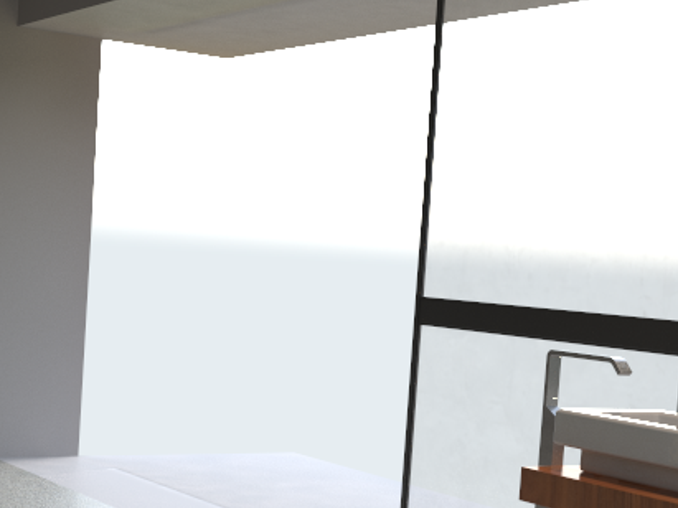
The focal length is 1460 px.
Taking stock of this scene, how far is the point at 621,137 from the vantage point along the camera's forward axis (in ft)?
21.9

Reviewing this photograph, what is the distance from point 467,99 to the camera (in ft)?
24.8

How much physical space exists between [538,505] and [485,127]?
12.7ft

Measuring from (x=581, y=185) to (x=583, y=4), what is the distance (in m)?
0.93

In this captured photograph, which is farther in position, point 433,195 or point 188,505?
point 433,195

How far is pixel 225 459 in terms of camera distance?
841 centimetres

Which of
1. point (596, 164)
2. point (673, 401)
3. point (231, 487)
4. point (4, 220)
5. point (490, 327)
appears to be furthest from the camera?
point (4, 220)

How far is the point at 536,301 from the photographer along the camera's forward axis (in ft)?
22.8

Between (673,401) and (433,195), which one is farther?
(433,195)

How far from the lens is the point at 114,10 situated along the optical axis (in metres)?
7.15

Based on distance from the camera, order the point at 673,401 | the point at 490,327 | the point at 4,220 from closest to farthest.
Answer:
the point at 490,327 → the point at 673,401 → the point at 4,220

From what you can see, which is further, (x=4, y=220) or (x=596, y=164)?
(x=4, y=220)

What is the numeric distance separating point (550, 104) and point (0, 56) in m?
2.93

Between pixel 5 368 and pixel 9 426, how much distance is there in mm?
317

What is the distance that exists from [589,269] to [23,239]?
10.2 feet

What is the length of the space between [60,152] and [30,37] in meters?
0.63

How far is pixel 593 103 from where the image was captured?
22.2 ft

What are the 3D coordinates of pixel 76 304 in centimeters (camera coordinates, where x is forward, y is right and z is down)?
(811, -145, 28)

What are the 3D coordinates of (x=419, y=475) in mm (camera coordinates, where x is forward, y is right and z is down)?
(7445, 415, 1138)

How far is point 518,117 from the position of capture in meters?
7.24

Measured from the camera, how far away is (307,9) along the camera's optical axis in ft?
22.1

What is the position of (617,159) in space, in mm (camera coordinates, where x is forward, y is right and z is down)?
(6559, 1240, -418)

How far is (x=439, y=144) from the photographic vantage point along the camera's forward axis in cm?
772
